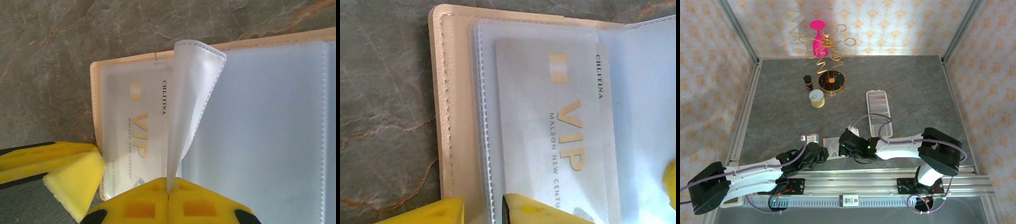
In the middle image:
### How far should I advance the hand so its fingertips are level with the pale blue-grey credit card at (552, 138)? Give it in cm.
Estimated 2.2 cm.

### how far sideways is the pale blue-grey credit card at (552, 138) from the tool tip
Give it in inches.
For the pale blue-grey credit card at (552, 138): 1.0 in right.

